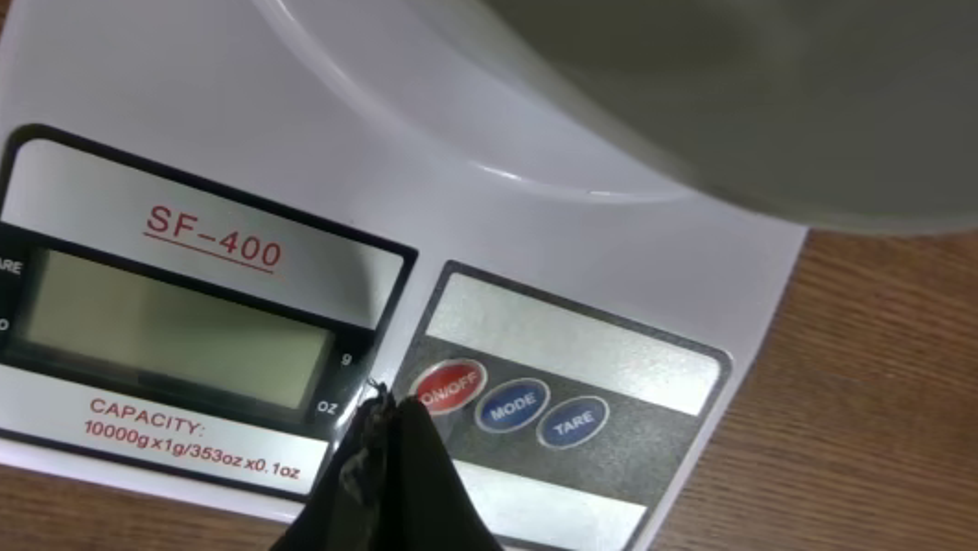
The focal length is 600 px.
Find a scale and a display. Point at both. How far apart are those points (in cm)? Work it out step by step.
Scale: pixel (282, 216), depth ≈ 10.4 cm
Display: pixel (115, 317), depth ≈ 10.3 cm
Difference in the image plane ≈ 3.4 cm
Depth difference = 10.4 − 10.3 = 0.1 cm
Distance = √(difference in the image plane² + depth difference²) = √(3.4² + 0.1²) = 3.4 cm
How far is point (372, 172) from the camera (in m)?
0.104
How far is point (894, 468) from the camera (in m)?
0.171
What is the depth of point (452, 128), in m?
0.099
